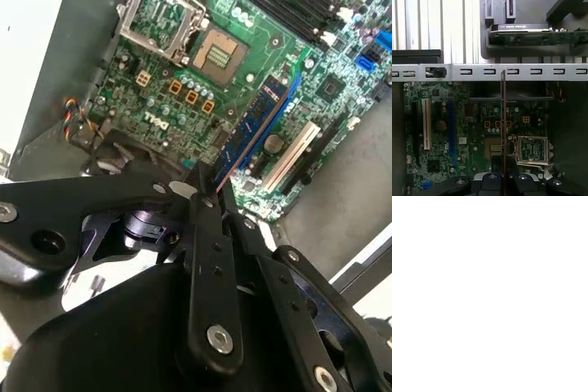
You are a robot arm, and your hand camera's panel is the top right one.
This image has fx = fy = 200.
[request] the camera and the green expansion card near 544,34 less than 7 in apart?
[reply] no
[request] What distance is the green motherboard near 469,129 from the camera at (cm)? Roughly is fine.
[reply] 35 cm
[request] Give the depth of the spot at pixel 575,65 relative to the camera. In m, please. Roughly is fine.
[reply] 0.19 m
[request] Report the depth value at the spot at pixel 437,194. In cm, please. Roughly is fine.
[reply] 9 cm
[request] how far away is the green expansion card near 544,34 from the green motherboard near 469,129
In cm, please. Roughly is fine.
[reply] 20 cm
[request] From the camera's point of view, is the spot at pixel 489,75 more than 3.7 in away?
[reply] yes
